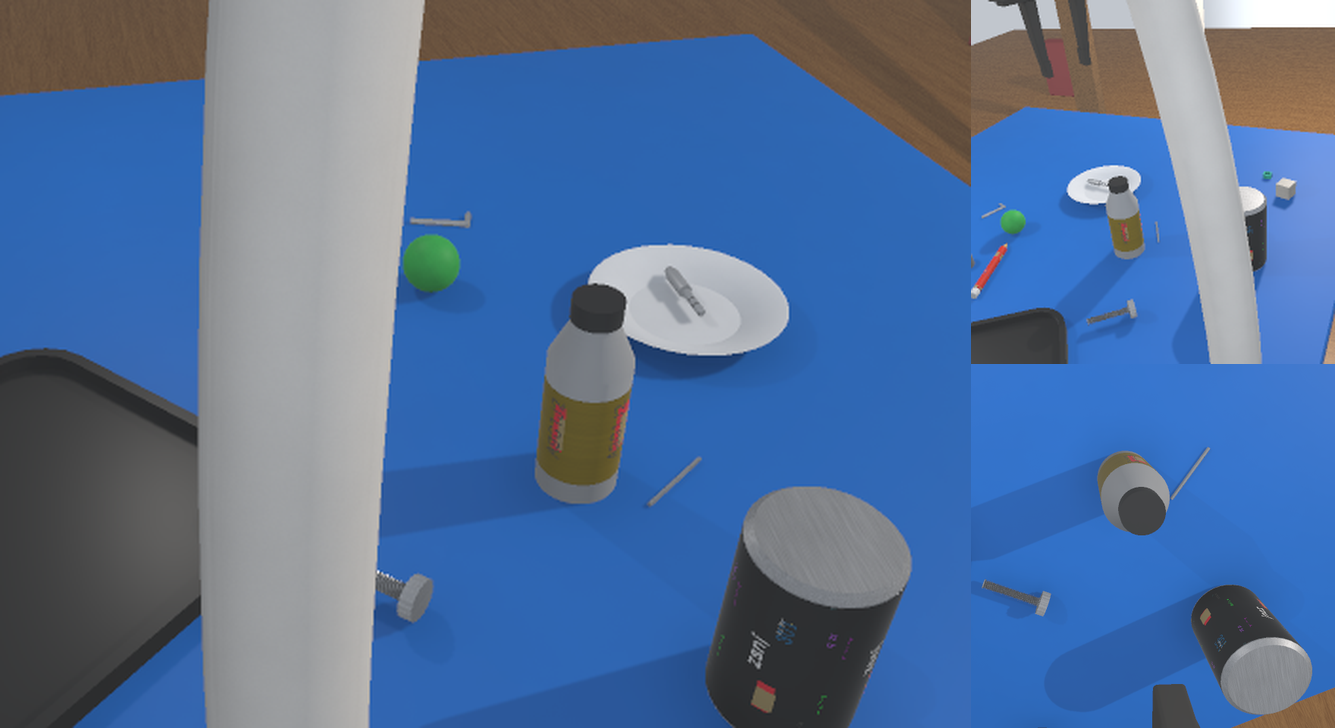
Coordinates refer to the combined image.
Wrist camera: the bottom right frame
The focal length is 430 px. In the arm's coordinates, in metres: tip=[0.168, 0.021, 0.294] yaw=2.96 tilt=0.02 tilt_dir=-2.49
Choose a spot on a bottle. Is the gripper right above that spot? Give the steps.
Bottle: at (1132, 493)
Going straight down, the gripper lands at: (1075, 482)
Gap right in the picture ≈ 0.040 m
Gap up in the picture ≈ 0.016 m (measured in the arm's xy plane; from this camera angle, the point appears below the landing spot)
Picture right, in the arm's axes = (cos(yaw), sin(yaw)) = (cos(2.96), sin(2.96)) = (-0.984, 0.181)
Picture up, in the arm's axes = (-sin(yaw), cos(yaw)) = (-0.181, -0.984)
Move = gap right × picture right + gap up × picture up = 0.040 × (-0.984, 0.181) + 0.016 × (-0.181, -0.984) = (-0.042, -0.009) m
Target = tip + move = (0.168, 0.021) + (-0.042, -0.009) = (0.126, 0.012) m
Distance to move = √((-0.042)² + (-0.009)²) = 0.043 m
Lined up (within 0.02 m)? 0.043 ≥ 0.02, so no
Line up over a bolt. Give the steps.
Bolt: at (1021, 596)
Going straight down, the gripper lands at: (1075, 482)
Gap right in the picture ≈ -0.058 m
Gap up in the picture ≈ -0.107 m
Picture right, in the arm's axes = (cos(yaw), sin(yaw)) = (cos(2.96), sin(2.96)) = (-0.984, 0.181)
Picture up, in the arm's axes = (-sin(yaw), cos(yaw)) = (-0.181, -0.984)
Move = gap right × picture right + gap up × picture up = -0.058 × (-0.984, 0.181) + (-0.107) × (-0.181, -0.984) = (0.076, 0.095) m
Target = tip + move = (0.168, 0.021) + (0.076, 0.095) = (0.244, 0.116) m
Distance to move = √(0.076² + 0.095²) = 0.122 m
Lined up before moving (within 0.02 m)? 0.122 ≥ 0.02, so no
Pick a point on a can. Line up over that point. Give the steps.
Can: at (1250, 651)
Going straight down, the gripper lands at: (1075, 482)
Gap right in the picture ≈ 0.132 m
Gap up in the picture ≈ -0.117 m
Picture right, in the arm's axes = (cos(yaw), sin(yaw)) = (cos(2.96), sin(2.96)) = (-0.984, 0.181)
Picture up, in the arm's axes = (-sin(yaw), cos(yaw)) = (-0.181, -0.984)
Move = gap right × picture right + gap up × picture up = 0.132 × (-0.984, 0.181) + (-0.117) × (-0.181, -0.984) = (-0.109, 0.139) m
Target = tip + move = (0.168, 0.021) + (-0.109, 0.139) = (0.059, 0.160) m
Distance to move = √((-0.109)² + 0.139²) = 0.177 m
Lined up before moving (within 0.02 m)? 0.177 ≥ 0.02, so no
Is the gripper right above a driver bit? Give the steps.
Driver bit: at (1190, 473)
Going straight down, the gripper lands at: (1075, 482)
Gap right in the picture ≈ 0.107 m
Gap up in the picture ≈ 0.005 m
Picture right, in the arm's axes = (cos(yaw), sin(yaw)) = (cos(2.96), sin(2.96)) = (-0.984, 0.181)
Picture up, in the arm's axes = (-sin(yaw), cos(yaw)) = (-0.181, -0.984)
Move = gap right × picture right + gap up × picture up = 0.107 × (-0.984, 0.181) + 0.005 × (-0.181, -0.984) = (-0.106, 0.014) m
Target = tip + move = (0.168, 0.021) + (-0.106, 0.014) = (0.062, 0.035) m
Distance to move = √((-0.106)² + 0.014²) = 0.107 m
Lined up (within 0.02 m)? 0.107 ≥ 0.02, so no
